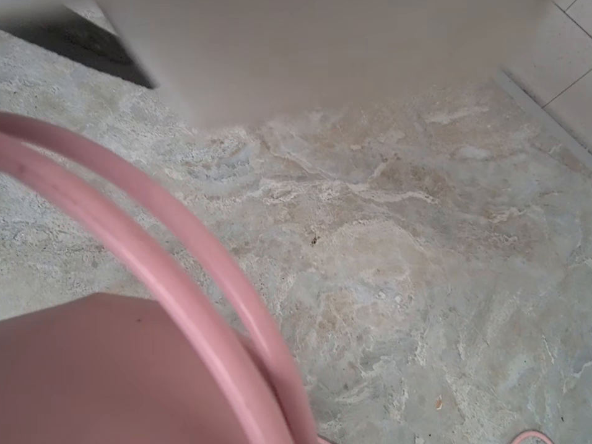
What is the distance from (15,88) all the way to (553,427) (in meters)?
0.568

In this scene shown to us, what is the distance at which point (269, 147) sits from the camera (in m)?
0.403

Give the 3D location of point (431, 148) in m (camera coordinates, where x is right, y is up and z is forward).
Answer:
(0.140, 0.069, 0.431)

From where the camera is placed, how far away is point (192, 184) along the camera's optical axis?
383 mm

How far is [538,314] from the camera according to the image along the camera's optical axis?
404mm

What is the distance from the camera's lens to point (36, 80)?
38.3 cm

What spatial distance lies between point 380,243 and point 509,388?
17.5cm

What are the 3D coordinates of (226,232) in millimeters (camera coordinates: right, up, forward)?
(-62, -10, 375)

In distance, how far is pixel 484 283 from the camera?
40.3cm

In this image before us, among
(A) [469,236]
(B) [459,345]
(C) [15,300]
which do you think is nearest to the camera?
(C) [15,300]

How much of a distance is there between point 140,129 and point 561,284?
0.436m

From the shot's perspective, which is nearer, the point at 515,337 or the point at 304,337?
the point at 304,337

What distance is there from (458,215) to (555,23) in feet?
0.686

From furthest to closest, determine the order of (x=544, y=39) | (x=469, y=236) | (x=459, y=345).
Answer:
1. (x=544, y=39)
2. (x=469, y=236)
3. (x=459, y=345)

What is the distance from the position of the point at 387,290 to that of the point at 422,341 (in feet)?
0.175

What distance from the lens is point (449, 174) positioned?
427 millimetres

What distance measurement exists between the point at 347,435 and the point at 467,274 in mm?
181

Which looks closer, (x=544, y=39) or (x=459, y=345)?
(x=459, y=345)

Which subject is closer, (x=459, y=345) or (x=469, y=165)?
(x=459, y=345)

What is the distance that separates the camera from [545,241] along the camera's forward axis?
16.76 inches

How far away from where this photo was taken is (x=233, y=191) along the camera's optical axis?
1.266 ft

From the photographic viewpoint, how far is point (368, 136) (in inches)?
16.63

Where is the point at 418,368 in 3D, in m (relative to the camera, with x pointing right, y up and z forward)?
(0.112, -0.126, 0.372)
